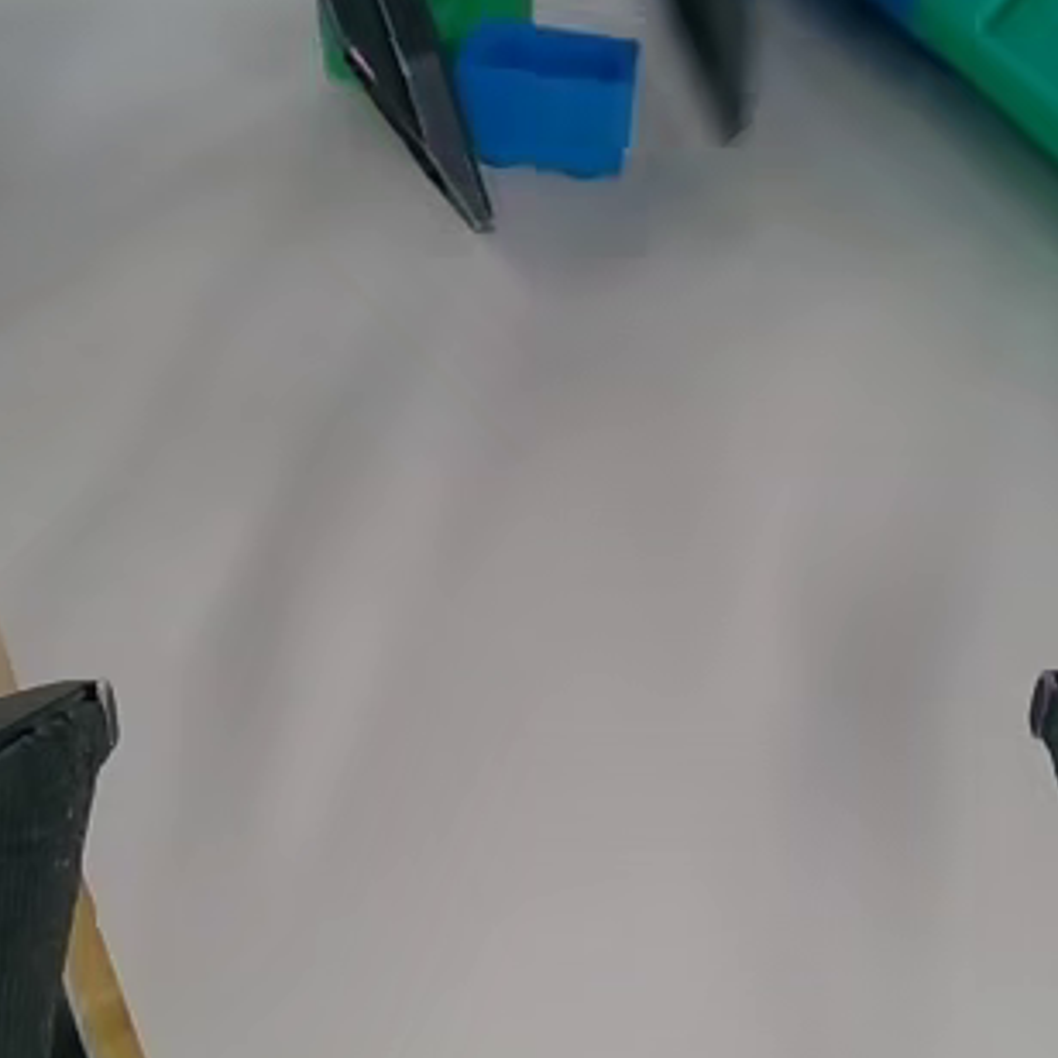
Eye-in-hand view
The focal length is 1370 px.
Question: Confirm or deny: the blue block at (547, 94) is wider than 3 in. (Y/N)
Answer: N.

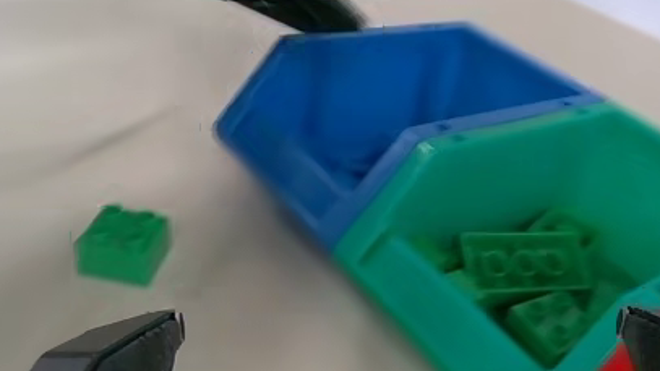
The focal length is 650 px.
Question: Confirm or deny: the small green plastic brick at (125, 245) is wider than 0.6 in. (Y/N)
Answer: Y.

